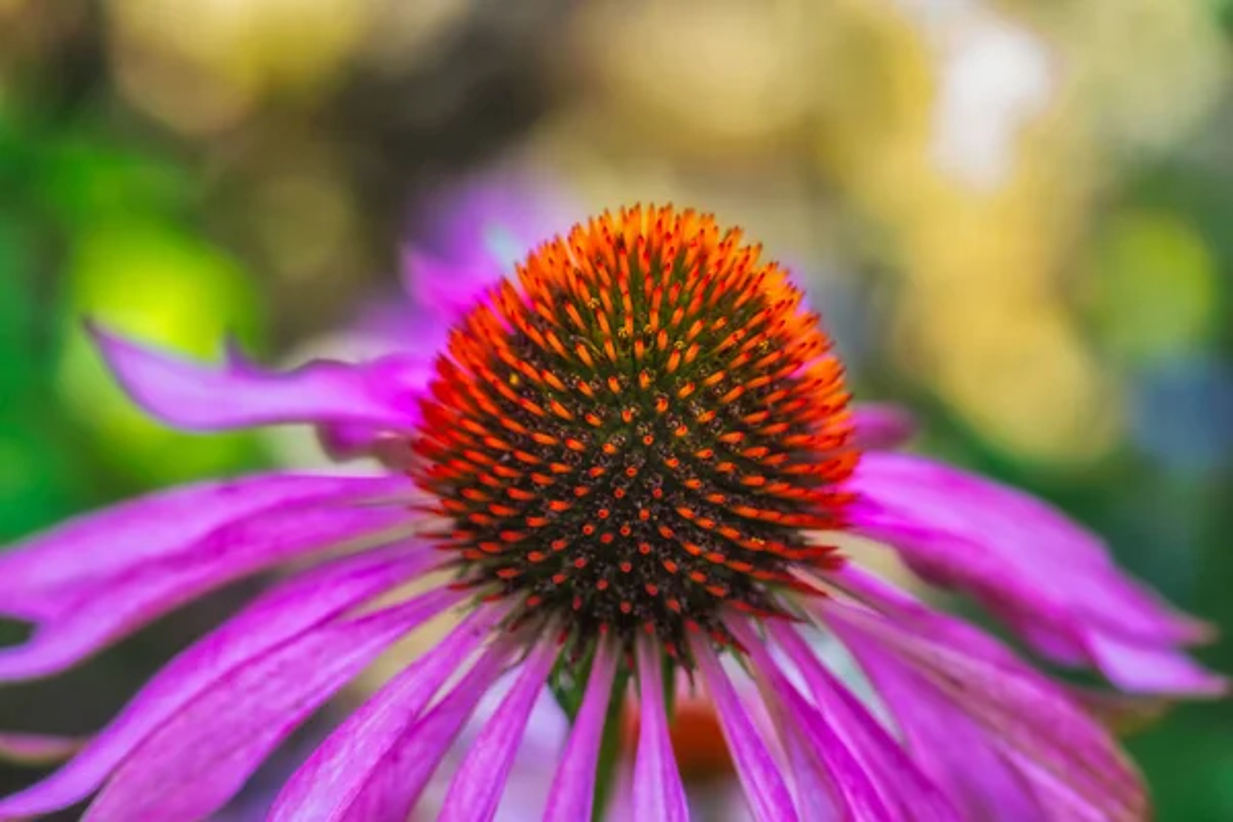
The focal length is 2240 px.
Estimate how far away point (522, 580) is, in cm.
15.7
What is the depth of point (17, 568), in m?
0.16
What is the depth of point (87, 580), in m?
0.16
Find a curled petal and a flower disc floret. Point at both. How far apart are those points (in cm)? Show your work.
Curled petal: pixel (1026, 572), depth ≈ 16.4 cm
Flower disc floret: pixel (640, 430), depth ≈ 15.7 cm
Difference across the image ≈ 3.0 cm
Depth difference = 16.4 − 15.7 = 0.7 cm
Total distance = √(difference across the image² + depth difference²) = √(3.0² + 0.7²) = 3.1 cm
